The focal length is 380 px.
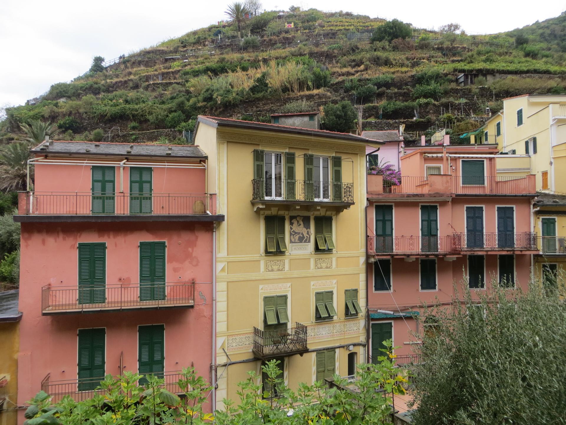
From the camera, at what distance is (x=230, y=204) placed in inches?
592

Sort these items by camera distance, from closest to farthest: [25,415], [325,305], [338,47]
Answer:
[25,415], [325,305], [338,47]

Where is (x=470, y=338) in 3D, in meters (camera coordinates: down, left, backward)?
(2.85, -4.25, -8.52)

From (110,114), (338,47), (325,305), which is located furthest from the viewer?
(338,47)

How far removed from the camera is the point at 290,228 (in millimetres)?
16203

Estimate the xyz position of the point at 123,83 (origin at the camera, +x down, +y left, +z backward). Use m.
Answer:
(-21.03, 25.93, -61.34)

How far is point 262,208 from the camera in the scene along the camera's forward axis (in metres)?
15.3

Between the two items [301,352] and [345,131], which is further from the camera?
[345,131]

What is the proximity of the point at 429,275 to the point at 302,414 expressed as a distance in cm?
1335

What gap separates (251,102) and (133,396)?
41.0 metres

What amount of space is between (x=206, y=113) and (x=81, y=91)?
84.0 feet

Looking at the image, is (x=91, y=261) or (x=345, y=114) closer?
(x=91, y=261)

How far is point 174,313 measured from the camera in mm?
14148

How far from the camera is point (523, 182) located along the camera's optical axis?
1939cm

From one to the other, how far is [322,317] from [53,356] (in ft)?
33.4

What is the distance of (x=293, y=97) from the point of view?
4584cm

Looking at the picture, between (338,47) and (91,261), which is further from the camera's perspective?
(338,47)

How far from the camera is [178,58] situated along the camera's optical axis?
7150 centimetres

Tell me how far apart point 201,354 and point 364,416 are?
7.97m

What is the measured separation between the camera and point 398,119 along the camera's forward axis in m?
42.8

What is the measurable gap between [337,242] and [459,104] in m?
34.4

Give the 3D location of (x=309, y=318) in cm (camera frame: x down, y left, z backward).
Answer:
(459, -115, -1628)

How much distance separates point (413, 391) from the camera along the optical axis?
991cm
